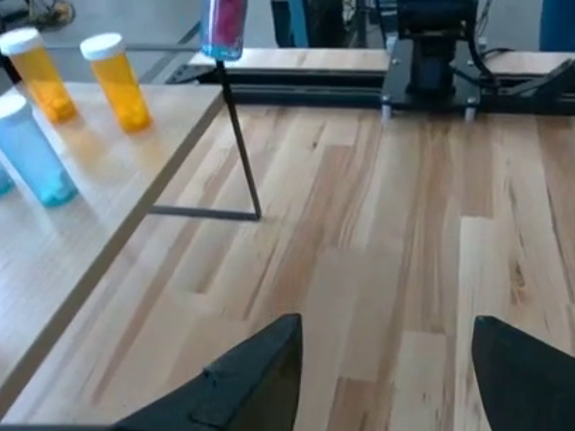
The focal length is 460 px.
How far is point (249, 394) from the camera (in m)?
0.07
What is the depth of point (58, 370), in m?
0.37
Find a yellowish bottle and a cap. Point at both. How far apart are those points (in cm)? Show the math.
Yellowish bottle: pixel (102, 48), depth: about 29.7 cm
Cap: pixel (17, 41), depth: about 31.3 cm
Difference in the image plane: about 6.9 cm
Depth difference = 31.3 - 29.7 = 1.6 cm
Total distance = sqrt(difference in the image plane^2 + depth difference^2) = sqrt(6.9^2 + 1.6^2) = 7.1 cm
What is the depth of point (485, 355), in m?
0.10
